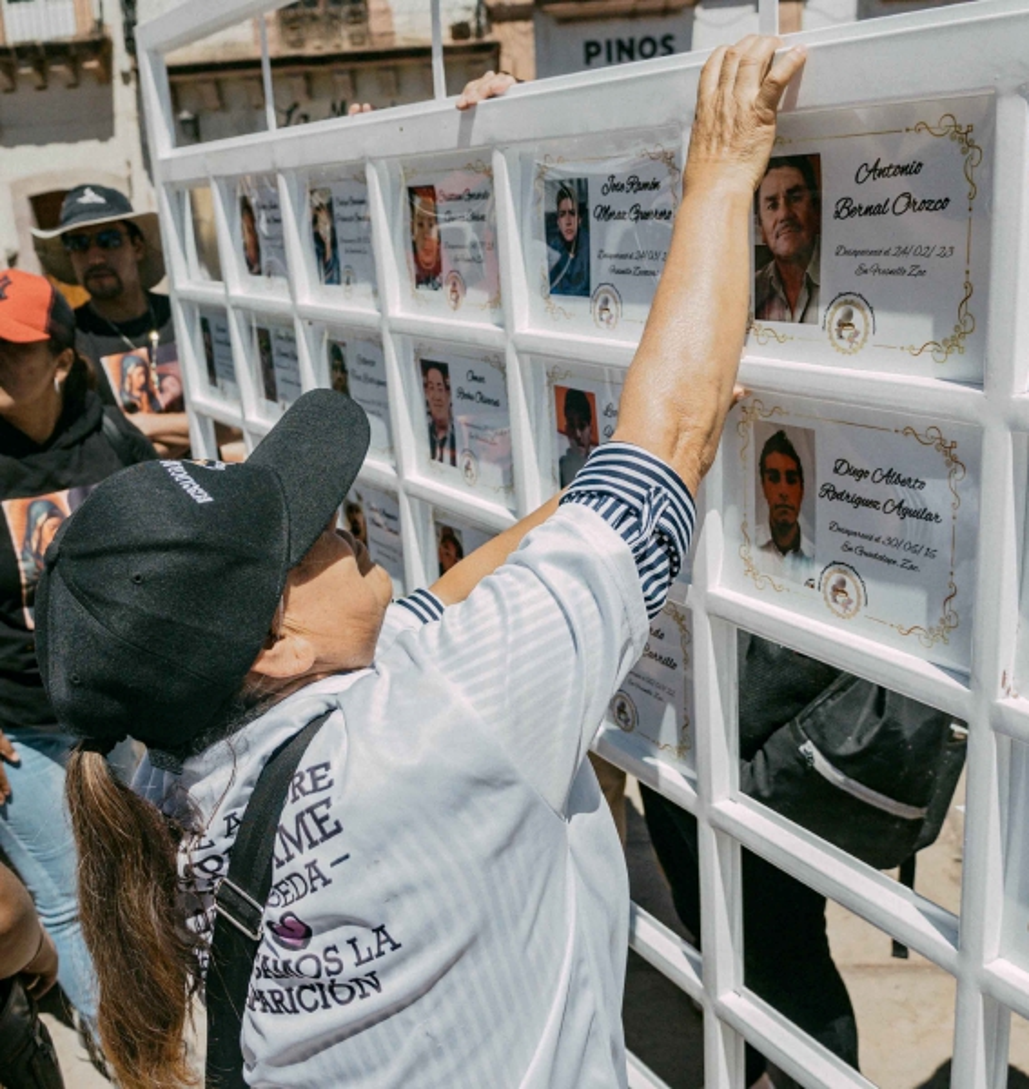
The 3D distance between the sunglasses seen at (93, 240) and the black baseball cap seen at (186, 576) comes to 2.29 meters.
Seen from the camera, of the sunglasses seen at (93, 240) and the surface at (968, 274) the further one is the sunglasses seen at (93, 240).
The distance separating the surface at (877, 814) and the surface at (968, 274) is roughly 0.56 meters.
